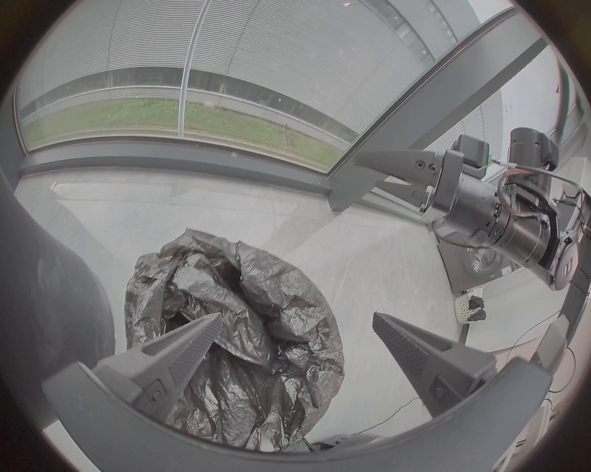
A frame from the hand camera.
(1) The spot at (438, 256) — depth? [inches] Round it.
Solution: 51 in
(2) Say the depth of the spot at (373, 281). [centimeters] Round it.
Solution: 62 cm
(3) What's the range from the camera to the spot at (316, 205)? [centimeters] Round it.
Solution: 61 cm
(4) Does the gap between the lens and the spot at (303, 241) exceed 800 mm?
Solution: No
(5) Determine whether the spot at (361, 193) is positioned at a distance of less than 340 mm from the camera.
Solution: No
